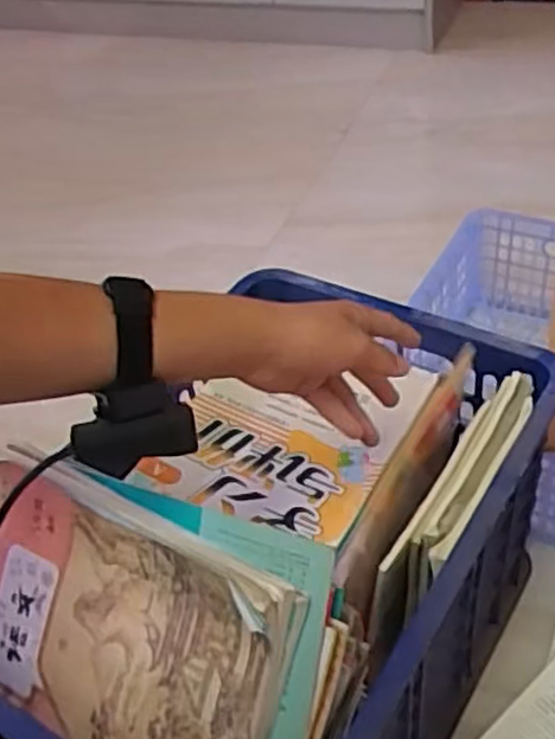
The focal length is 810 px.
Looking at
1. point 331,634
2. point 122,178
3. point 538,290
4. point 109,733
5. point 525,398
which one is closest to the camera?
point 331,634

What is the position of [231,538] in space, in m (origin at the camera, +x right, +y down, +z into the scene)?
(-0.028, 0.107, 0.507)

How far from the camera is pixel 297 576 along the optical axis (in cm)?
48.5

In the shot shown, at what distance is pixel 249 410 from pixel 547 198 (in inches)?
38.52

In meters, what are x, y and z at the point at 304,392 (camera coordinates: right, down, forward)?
(0.019, 0.017, 0.575)

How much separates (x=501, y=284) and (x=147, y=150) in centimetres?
96.9

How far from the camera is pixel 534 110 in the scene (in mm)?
1725

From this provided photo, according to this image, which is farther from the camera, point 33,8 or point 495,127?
point 33,8

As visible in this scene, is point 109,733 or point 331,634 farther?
point 109,733

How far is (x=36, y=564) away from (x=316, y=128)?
4.579 feet

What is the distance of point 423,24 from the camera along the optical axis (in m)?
2.04

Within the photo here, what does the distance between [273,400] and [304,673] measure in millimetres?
337

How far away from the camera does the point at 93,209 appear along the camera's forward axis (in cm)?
172.1

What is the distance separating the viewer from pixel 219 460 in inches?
29.79

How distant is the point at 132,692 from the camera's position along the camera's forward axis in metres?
0.53

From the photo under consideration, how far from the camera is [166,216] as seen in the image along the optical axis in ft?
5.25

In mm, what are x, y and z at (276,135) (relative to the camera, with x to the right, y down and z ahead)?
(0, -514, 1785)

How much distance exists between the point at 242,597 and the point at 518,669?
0.48 metres

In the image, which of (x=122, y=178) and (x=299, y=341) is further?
(x=122, y=178)

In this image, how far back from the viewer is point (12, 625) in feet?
1.90

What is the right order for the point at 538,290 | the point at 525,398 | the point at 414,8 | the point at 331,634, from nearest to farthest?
1. the point at 331,634
2. the point at 525,398
3. the point at 538,290
4. the point at 414,8

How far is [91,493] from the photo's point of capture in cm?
54.5

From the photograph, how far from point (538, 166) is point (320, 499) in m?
1.16
